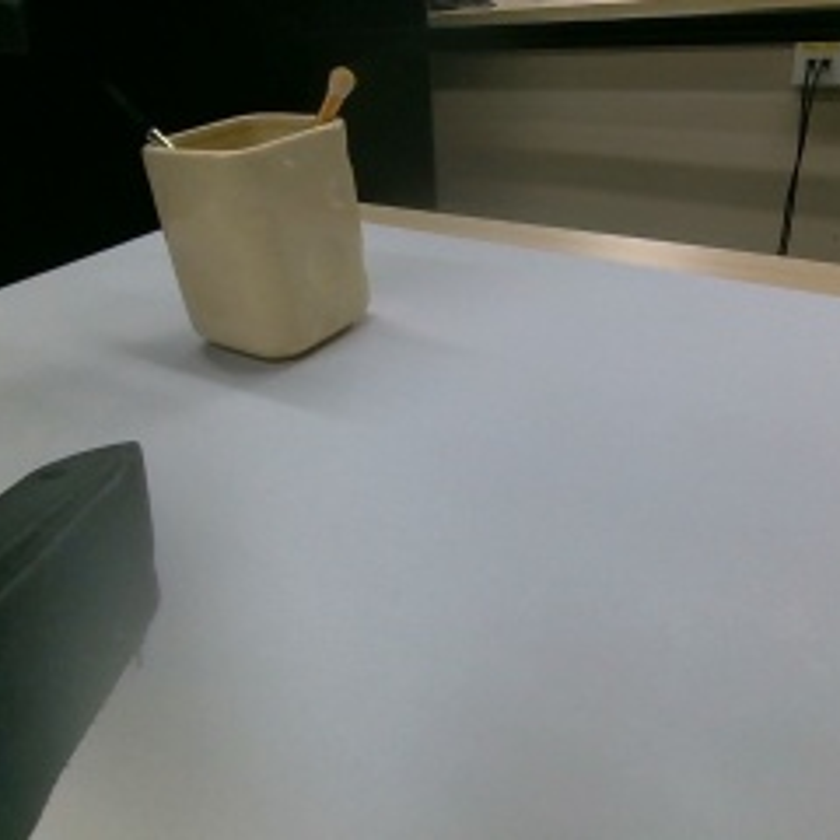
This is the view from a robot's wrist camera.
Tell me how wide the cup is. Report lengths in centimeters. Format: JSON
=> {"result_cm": 9.9}
